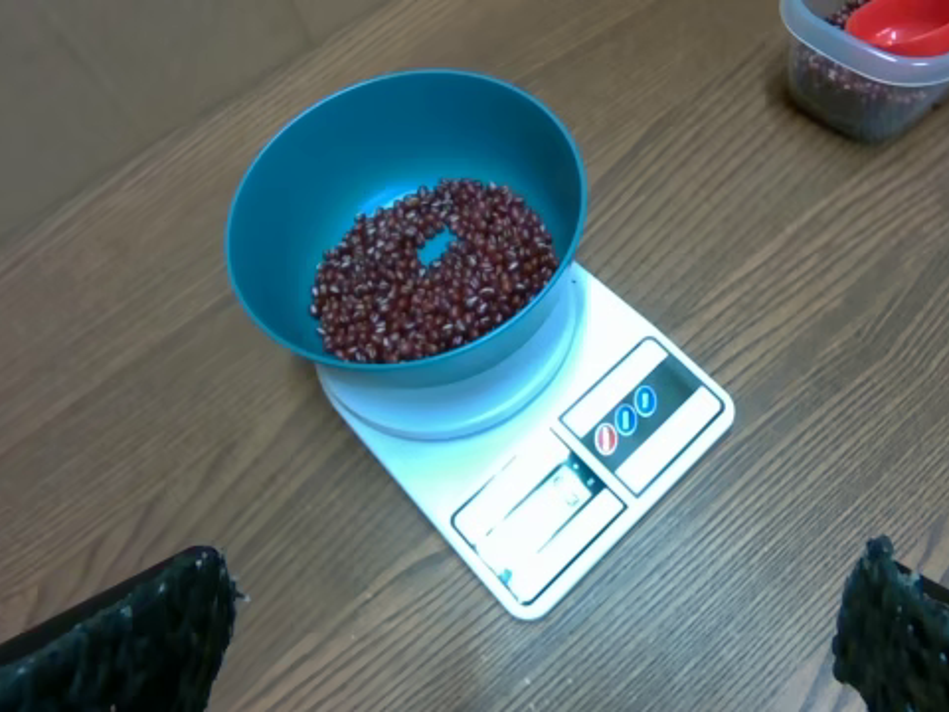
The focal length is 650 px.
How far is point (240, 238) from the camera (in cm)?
29.6
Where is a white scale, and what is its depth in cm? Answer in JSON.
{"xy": [592, 465], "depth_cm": 31.8}
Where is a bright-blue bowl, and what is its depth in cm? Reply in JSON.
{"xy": [287, 218], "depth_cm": 32.9}
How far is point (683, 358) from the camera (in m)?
0.337
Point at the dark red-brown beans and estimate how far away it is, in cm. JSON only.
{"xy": [437, 267], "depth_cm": 34.3}
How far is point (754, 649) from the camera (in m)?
0.291
